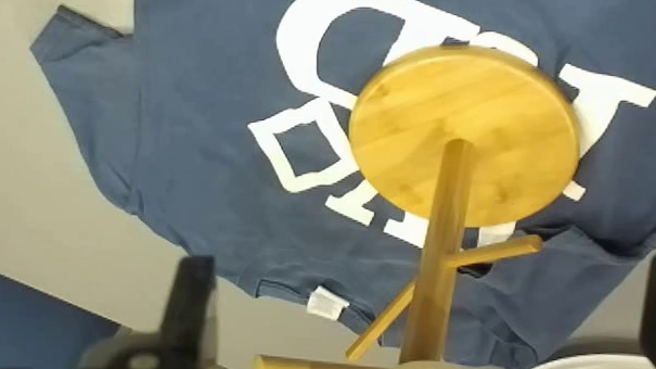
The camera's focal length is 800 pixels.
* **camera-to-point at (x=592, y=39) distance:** 0.520 metres
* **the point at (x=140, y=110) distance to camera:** 0.657 metres
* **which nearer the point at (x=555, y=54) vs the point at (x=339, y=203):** the point at (x=555, y=54)
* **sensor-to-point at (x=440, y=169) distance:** 0.608 metres
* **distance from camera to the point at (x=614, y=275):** 0.627 metres
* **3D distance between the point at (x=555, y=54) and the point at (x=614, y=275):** 0.195 metres
